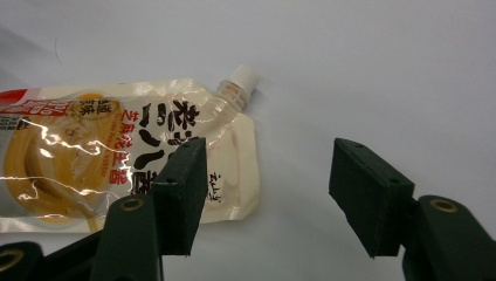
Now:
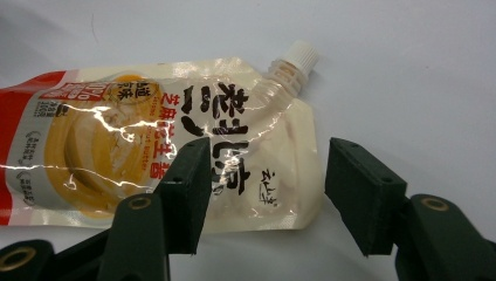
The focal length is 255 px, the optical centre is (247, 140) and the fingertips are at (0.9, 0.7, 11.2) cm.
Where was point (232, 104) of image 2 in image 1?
[185, 119]
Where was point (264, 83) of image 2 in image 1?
[214, 100]
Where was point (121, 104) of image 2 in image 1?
[83, 119]
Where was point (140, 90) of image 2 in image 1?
[102, 107]
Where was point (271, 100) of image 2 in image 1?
[219, 114]
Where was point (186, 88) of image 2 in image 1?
[145, 105]
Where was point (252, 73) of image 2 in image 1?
[203, 91]
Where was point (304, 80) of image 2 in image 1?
[247, 97]
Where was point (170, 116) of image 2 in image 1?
[129, 130]
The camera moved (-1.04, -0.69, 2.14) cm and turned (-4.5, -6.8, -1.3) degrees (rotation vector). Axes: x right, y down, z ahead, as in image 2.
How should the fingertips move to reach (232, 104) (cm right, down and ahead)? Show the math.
In image 1: (185, 119)
Lens distortion: small
With the camera's turn undone = (185, 119) rotated by (4.5, 6.8, 1.3) degrees = (217, 98)
Shift in x = 217 - 232 = -15 px
Pixels from centre = 217 - 247 = -30 px
Depth = (focal length × move right - pixels from centre × move ahead) / shift = (255 × (-1.04) - (-30) × 2.14) / (-15) = (-265.2 - (-64.2)) / (-15) = -201 / (-15) = 13.4 cm
Right of the camera = (x - centre x) × depth / focal length = (232 - 247) × 13.4 / 255 = -0.8 cm
Down from the camera = (y - centre y) × depth / focal length = (104 - 140) × 13.4 / 255 = -1.9 cm
Offset = (right, down, depth) - fingertips = (-0.8, -1.9, 13.4) - (0.9, 0.7, 11.2) = (-1.7, -2.6, 2.2) cm
If I closed now, would that point be between the fingertips? no
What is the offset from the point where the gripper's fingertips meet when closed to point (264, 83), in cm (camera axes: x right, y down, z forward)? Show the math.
In image 1: (214, 100)
Lens distortion: small
With the camera's turn undone = (214, 100) rotated by (4.5, 6.8, 1.3) degrees = (245, 79)
Shift in x = 245 - 264 = -19 px
Pixels from centre = 245 - 247 = -2 px
Depth = (focal length × move right - pixels from centre × move ahead) / shift = (255 × (-1.04) - (-2) × 2.14) / (-19) = (-265.2 - (-4.28)) / (-19) = -260.92 / (-19) = 13.7 cm
Right of the camera = (x - centre x) × depth / focal length = (264 - 247) × 13.7 / 255 = 0.9 cm
Down from the camera = (y - centre y) × depth / focal length = (83 - 140) × 13.7 / 255 = -3.1 cm
Offset = (right, down, depth) - fingertips = (0.9, -3.1, 13.7) - (0.9, 0.7, 11.2) = (0.0, -3.8, 2.5) cm
If I closed now, would that point be between the fingertips? no
